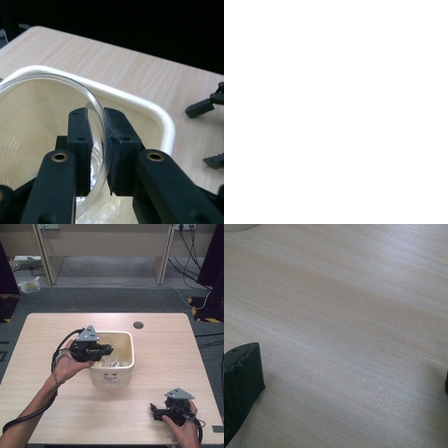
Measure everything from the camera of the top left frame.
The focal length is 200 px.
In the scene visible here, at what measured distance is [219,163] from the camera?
29.4cm

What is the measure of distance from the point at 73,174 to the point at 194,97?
393 mm

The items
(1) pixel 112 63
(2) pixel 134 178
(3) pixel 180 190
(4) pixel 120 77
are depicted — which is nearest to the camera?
(3) pixel 180 190

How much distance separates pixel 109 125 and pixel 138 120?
0.343 feet

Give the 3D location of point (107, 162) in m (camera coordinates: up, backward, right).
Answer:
(-0.022, -0.087, -0.002)

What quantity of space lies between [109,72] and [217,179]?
270 mm

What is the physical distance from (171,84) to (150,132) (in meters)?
0.27

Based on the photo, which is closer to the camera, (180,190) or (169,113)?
(180,190)

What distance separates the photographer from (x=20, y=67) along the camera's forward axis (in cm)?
42.6

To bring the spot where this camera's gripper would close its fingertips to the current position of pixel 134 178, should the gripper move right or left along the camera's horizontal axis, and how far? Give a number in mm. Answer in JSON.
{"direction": "right", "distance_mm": 17}

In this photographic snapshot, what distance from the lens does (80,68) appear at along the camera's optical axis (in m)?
0.44

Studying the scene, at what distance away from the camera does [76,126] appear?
9.0 centimetres

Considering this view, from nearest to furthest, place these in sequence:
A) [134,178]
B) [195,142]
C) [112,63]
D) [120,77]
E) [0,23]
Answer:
[134,178]
[195,142]
[120,77]
[112,63]
[0,23]

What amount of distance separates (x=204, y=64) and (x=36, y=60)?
677 mm

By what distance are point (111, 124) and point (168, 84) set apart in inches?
14.26

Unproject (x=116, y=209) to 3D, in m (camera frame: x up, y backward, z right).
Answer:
(-0.121, -0.254, 0.005)

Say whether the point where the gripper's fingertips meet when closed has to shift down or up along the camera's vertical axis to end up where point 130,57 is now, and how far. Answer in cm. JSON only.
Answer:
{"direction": "up", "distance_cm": 13.5}

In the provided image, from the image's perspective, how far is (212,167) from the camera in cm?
30.7

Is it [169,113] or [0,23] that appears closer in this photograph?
[169,113]

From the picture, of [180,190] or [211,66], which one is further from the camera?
[211,66]

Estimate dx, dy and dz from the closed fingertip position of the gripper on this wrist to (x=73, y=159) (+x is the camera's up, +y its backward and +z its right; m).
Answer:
(-0.009, 0.044, -0.005)

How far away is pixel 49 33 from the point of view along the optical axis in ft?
1.74

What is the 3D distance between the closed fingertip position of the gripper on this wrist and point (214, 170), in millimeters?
266

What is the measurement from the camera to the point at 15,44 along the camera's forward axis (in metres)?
0.49

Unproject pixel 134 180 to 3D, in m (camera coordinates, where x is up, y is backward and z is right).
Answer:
(-0.026, -0.080, 0.008)

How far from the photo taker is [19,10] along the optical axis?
1377 mm

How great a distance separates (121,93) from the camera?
0.19 m
